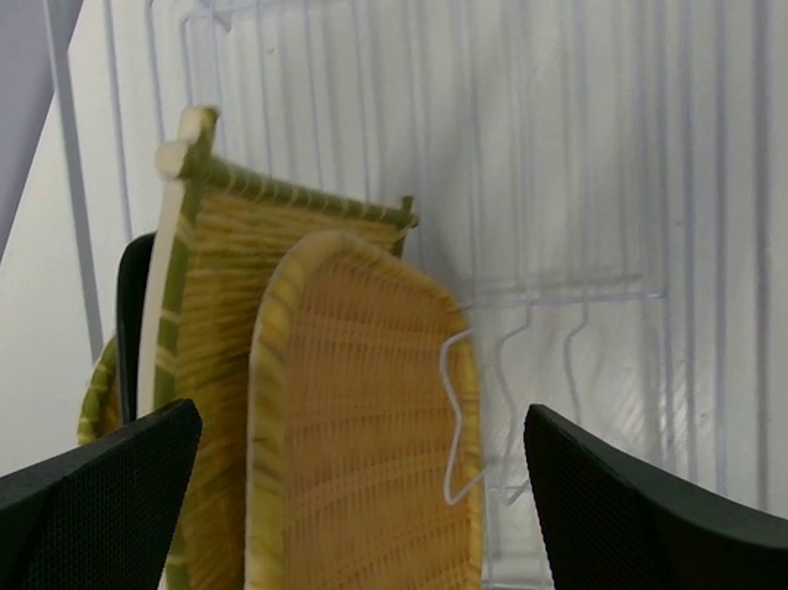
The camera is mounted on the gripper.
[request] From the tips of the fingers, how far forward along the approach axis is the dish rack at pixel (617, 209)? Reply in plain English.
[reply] I'd say 7 inches.
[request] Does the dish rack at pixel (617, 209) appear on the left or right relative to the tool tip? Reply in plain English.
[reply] Confirmed: right.
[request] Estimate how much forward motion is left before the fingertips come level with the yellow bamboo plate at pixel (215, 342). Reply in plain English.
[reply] Looks like 1 inch.
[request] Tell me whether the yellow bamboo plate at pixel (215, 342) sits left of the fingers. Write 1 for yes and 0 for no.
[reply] 1
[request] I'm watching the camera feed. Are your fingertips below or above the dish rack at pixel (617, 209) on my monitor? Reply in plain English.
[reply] In the camera image, the fingertips are below the dish rack at pixel (617, 209).
